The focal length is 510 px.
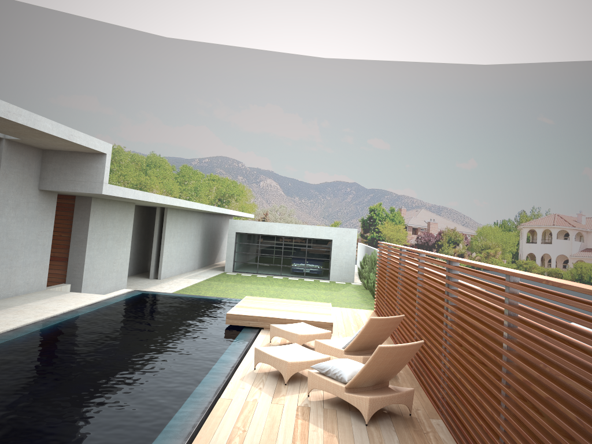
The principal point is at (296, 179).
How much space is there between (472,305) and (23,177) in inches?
385

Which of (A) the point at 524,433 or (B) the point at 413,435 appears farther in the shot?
(B) the point at 413,435

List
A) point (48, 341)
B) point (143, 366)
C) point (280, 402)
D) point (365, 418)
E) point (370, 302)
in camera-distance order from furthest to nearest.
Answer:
point (370, 302)
point (48, 341)
point (143, 366)
point (280, 402)
point (365, 418)

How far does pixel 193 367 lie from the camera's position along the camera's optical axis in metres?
6.76

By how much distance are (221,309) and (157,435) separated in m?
6.91

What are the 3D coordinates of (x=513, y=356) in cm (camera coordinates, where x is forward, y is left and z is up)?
(368, -156, -128)

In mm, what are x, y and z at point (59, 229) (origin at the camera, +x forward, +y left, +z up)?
(14544, 6739, -1443)

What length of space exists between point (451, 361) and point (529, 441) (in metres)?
2.01

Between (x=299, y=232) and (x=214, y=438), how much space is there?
22.3 metres

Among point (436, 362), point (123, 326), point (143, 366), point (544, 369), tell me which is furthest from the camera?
point (123, 326)

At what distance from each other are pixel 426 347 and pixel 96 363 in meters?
4.26

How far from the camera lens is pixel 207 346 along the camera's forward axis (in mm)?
7995

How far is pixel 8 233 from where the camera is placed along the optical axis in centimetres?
1064

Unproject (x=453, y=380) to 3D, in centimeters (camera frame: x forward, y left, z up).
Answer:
(516, -159, -203)

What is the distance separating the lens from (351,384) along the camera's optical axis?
542 cm

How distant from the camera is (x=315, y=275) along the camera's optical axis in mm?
26759

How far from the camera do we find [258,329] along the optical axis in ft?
31.3

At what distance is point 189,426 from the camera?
4.85 meters

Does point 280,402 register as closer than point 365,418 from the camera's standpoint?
No

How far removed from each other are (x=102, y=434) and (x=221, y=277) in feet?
65.2

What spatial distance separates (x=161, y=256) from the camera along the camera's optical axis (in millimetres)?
21117

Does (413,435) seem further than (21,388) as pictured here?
No

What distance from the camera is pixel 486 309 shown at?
4.31 m
